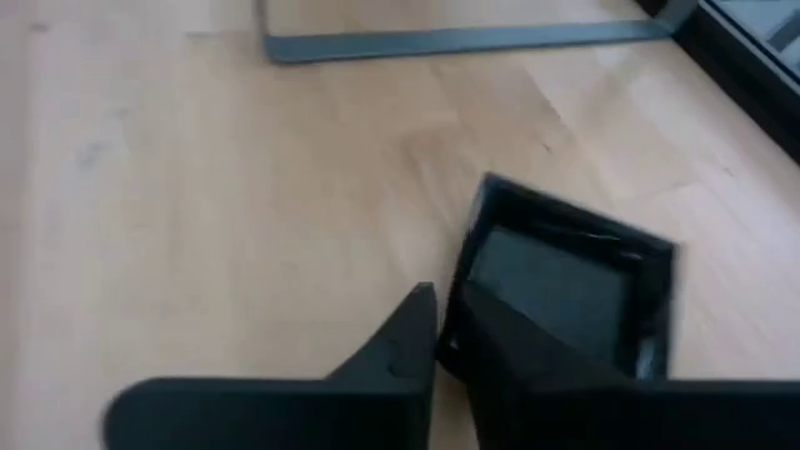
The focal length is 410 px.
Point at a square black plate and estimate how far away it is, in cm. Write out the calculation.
Position in the image: (579, 269)
Edges: (457, 271), (669, 319)
Span in pixels = √((669 − 457)² + (319 − 271)²) = 217 px
Real span ≈ 6.3 cm
Distance from the camera = focal length × real span ÷ span in pixels = 410 × 6.3 ÷ 217 = 11.9 cm
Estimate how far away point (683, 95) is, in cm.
20.0
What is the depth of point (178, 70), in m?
0.144
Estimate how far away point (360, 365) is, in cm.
6.2
